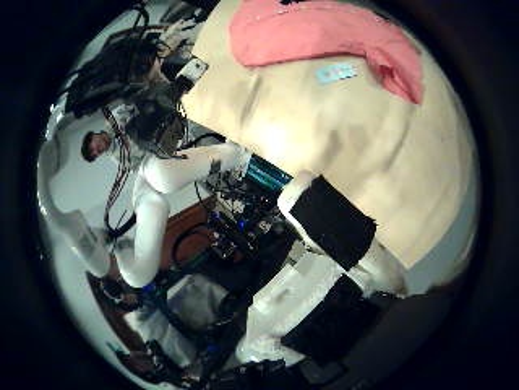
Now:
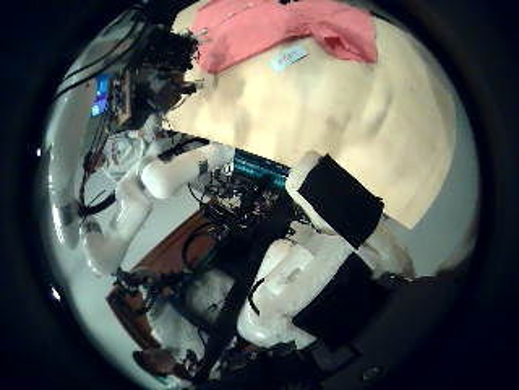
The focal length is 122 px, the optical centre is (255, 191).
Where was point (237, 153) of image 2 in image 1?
[253, 159]
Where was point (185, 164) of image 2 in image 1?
[197, 162]
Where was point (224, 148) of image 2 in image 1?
[240, 151]
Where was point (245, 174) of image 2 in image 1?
[256, 182]
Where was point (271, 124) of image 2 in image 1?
[298, 136]
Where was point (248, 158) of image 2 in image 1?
[263, 166]
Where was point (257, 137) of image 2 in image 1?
[276, 146]
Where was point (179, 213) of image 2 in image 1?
[176, 204]
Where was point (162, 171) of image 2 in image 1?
[170, 163]
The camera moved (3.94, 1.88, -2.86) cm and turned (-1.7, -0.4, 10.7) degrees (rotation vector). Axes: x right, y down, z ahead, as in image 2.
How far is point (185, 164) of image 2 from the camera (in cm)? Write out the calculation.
Same point in image 1: (197, 162)
Lens distortion: too large to triangulate
Estimated depth ≈ 33.9 cm
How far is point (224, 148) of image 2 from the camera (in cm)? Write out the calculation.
Same point in image 1: (240, 151)
Lens distortion: small
With the camera's turn undone = (240, 151) rotated by (1.7, 0.4, -10.7) degrees = (233, 150)
Shift in x = 233 − 224 = 9 px, too small to triangulate
Estimated depth ≈ 46.0 cm
